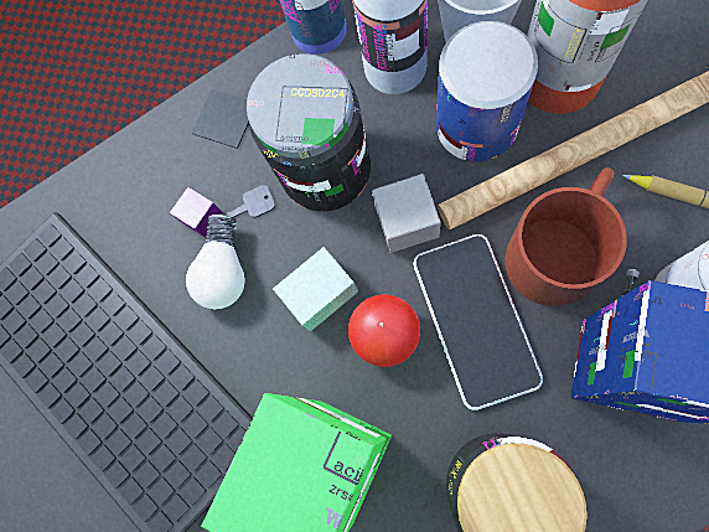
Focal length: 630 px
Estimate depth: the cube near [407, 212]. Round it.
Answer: 53 centimetres
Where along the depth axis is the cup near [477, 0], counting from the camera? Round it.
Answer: 60 centimetres
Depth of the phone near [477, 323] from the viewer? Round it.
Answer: 54 centimetres
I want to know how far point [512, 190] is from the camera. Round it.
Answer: 55 centimetres
